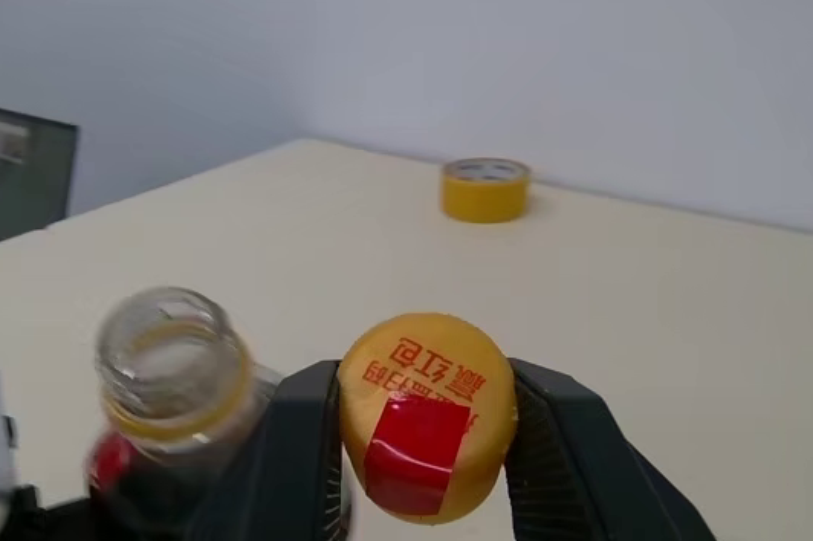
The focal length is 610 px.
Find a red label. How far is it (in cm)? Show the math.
Position in the image: (419, 431)
Edge pixels: (392, 511), (430, 398)
Apparent size = √((430 − 392)² + (511 − 398)²) = 119 px
Real size ≈ 1.7 cm
Distance from the camera = focal length × real size / apparent size = 610 × 1.7 / 119 = 8.7 cm
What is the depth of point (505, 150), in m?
0.647
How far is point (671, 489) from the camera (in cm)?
6.6
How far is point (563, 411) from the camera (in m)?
0.077
